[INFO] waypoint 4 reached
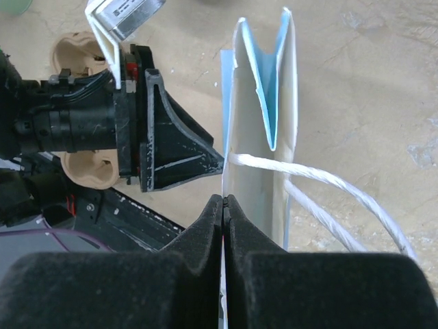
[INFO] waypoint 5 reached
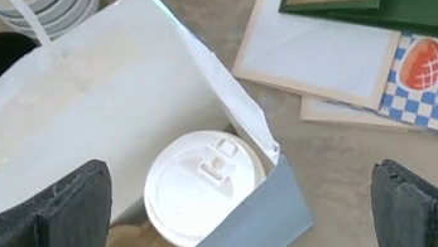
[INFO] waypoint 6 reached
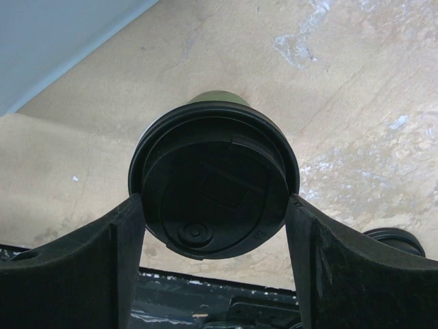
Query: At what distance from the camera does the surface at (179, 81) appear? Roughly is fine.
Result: Depth: 10 inches.
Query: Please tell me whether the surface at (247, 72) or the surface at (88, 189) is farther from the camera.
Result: Looks like the surface at (88, 189).
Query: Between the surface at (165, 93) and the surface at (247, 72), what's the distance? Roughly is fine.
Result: roughly 3 inches
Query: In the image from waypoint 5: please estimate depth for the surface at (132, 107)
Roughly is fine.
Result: 15 inches from the camera.
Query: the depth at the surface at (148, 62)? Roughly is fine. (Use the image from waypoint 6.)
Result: Maybe 9 inches.
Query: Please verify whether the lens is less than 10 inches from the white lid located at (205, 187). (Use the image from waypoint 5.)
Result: No
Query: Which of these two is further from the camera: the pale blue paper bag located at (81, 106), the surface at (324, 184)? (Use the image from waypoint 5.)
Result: I think the surface at (324, 184).
